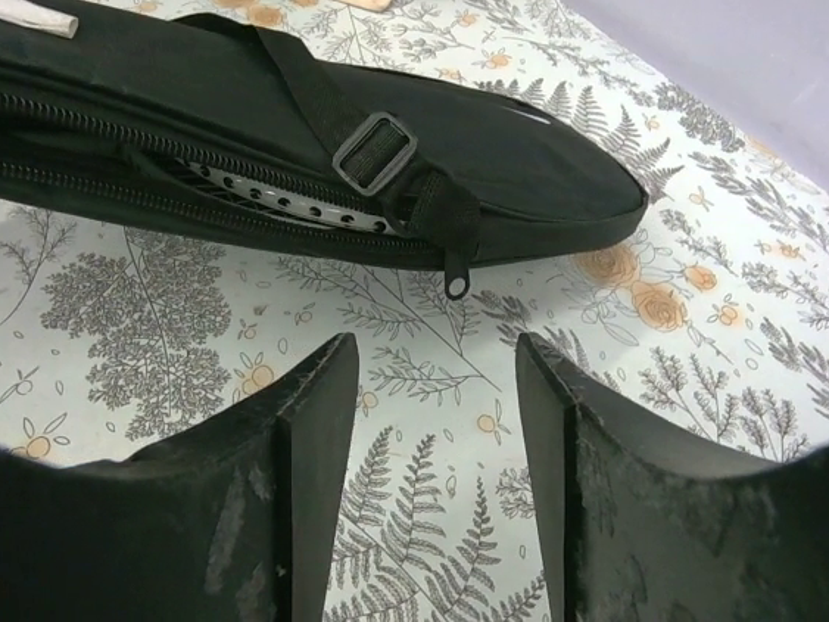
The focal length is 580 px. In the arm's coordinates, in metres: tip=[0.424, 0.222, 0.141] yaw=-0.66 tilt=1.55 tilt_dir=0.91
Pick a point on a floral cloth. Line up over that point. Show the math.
Floral cloth: at (745, 316)
Going straight down, the gripper lands at: (398, 502)
Gap right in the image ~ 0.191 m
Gap up in the image ~ 0.106 m
Image right, in the arm's axes = (cos(yaw), sin(yaw)) = (cos(-0.66), sin(-0.66)) = (0.790, -0.613)
Image up, in the arm's axes = (-sin(yaw), cos(yaw)) = (0.613, 0.790)
Move = gap right * image right + gap up * image up = 0.191 * (0.790, -0.613) + 0.106 * (0.613, 0.790) = (0.216, -0.033) m
New position = tip + move = (0.424, 0.222) + (0.216, -0.033) = (0.640, 0.189) m
Length of the move = sqrt(0.216**2 + (-0.033)**2) = 0.219 m
Already lined up (within 0.02 m)? 0.219 >= 0.02, so no
